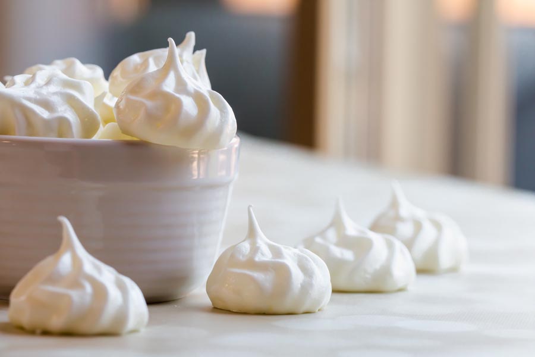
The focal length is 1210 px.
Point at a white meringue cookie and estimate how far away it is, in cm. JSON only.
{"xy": [76, 295], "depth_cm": 34.5}
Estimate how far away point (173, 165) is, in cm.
38.6
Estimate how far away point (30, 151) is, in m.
0.375
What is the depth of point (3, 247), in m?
0.386
